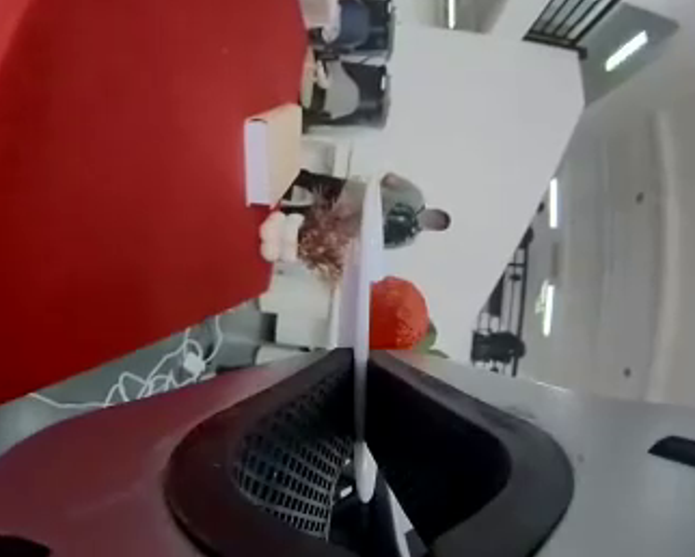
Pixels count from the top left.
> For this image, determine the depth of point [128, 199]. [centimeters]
Depth: 25.3cm.
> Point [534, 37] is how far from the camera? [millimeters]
The camera is 3078mm from point [534, 37].
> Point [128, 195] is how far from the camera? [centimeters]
Its depth is about 25.1cm.
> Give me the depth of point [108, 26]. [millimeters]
Its depth is about 163mm.
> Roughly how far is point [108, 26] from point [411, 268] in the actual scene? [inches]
Roughly 132.9in.
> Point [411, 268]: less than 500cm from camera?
yes
